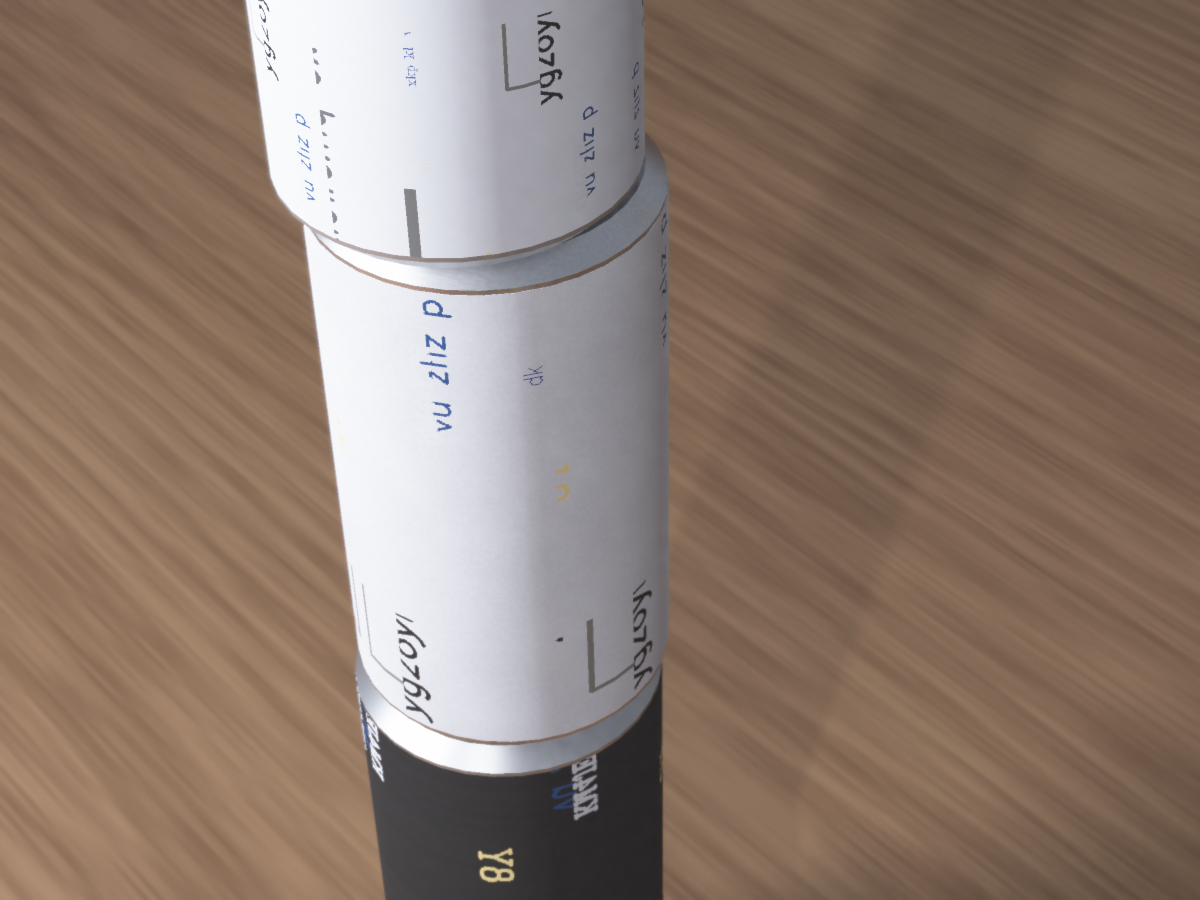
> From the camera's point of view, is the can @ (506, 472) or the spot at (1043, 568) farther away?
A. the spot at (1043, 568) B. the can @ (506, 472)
A
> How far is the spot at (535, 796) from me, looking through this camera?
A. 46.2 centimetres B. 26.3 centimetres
A
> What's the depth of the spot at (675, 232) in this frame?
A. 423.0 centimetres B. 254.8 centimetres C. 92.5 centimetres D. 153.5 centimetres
C
